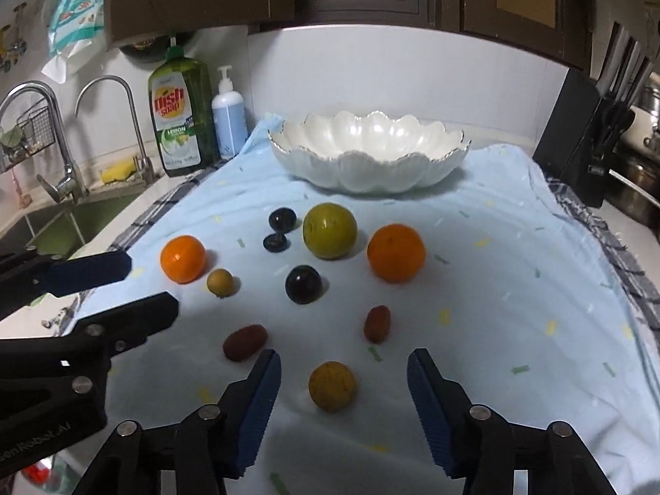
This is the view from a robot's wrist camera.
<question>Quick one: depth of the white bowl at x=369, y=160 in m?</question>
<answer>0.282</answer>
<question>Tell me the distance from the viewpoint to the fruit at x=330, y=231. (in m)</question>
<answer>0.239</answer>
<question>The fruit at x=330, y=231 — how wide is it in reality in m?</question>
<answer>0.047</answer>
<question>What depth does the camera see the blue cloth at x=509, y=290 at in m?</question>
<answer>0.223</answer>
